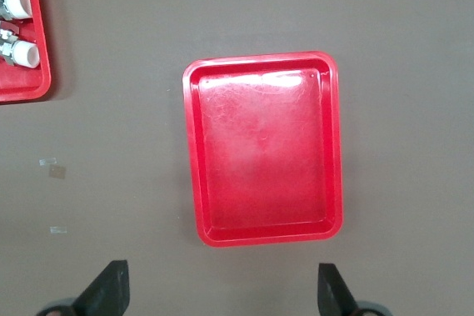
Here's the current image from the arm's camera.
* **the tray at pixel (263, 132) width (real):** 25.9 centimeters.
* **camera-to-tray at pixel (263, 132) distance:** 58.5 centimeters.
